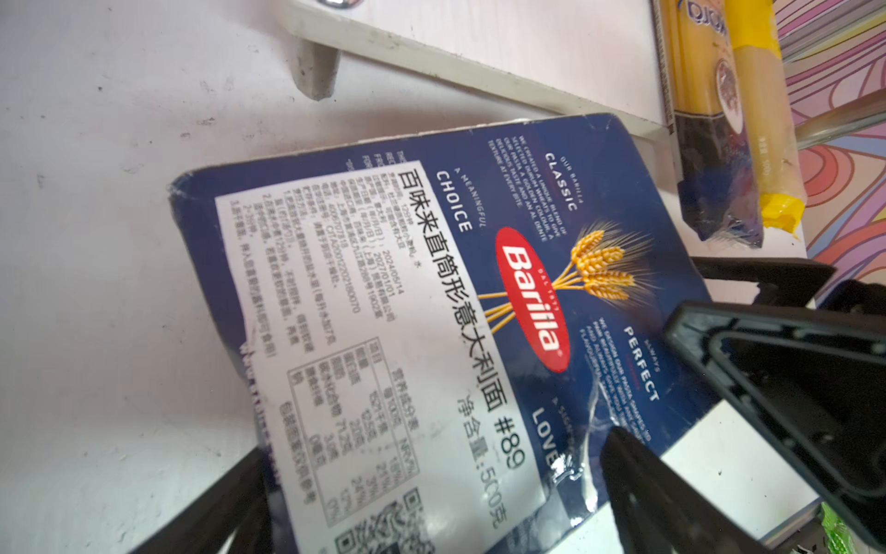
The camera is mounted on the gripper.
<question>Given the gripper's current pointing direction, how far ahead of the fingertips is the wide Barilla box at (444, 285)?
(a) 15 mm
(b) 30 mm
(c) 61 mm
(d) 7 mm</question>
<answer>b</answer>
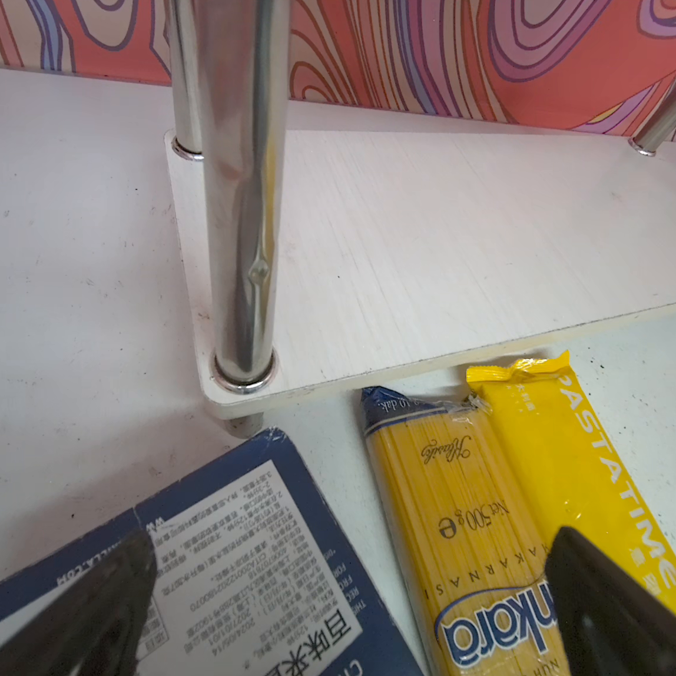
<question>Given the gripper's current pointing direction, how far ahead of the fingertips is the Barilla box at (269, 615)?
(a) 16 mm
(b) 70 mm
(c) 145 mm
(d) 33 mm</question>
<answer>a</answer>
